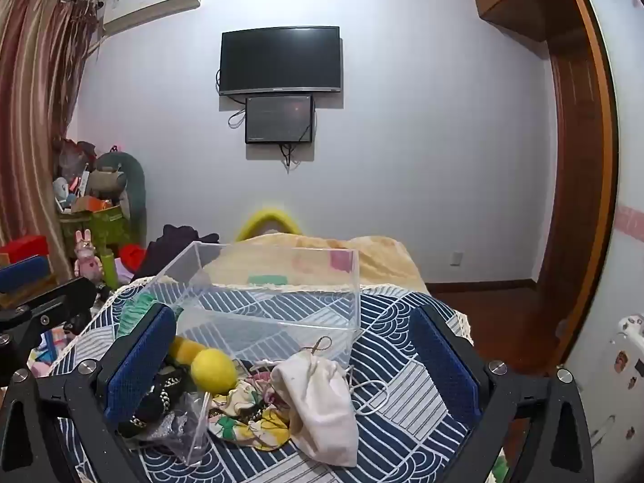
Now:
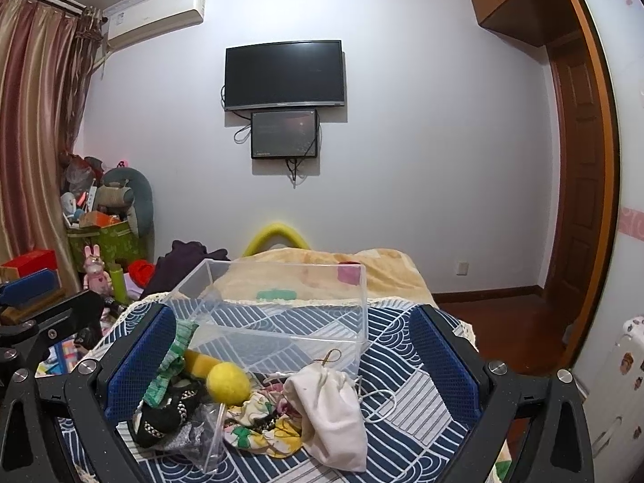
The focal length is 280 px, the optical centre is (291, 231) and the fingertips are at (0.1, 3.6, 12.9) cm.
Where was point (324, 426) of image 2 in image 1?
[312, 419]
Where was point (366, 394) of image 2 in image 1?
[357, 384]
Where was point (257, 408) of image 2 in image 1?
[243, 398]
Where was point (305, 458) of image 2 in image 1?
[293, 452]
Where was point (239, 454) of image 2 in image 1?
[224, 445]
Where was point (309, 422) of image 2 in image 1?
[297, 414]
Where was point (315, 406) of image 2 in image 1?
[303, 397]
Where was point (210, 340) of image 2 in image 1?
[197, 325]
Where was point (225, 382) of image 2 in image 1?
[211, 370]
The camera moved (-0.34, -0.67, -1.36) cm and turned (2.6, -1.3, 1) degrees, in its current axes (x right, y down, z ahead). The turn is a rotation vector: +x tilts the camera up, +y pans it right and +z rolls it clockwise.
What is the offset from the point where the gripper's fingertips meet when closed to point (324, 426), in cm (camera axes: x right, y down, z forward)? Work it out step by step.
In image 1: (312, 419)
Lens distortion: too large to triangulate
Depth by eye: about 18.3 cm
Right of the camera: about 2.6 cm
Down from the camera: about 15.5 cm
From the fingertips = (right, down, depth) - fingertips = (2.6, 15.5, 18.3) - (0.1, 3.6, 12.9) = (2.5, 11.9, 5.4) cm
Would the fingertips close on that exact spot? no
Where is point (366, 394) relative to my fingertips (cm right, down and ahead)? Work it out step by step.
In image 1: (357, 384)
Lens distortion: too large to triangulate
Depth by eye: about 26.4 cm
Right of the camera: about 8.3 cm
Down from the camera: about 18.0 cm
From the fingertips = (right, down, depth) - fingertips = (8.3, 18.0, 26.4) - (0.1, 3.6, 12.9) = (8.2, 14.4, 13.5) cm
Would the fingertips close on that exact spot? no
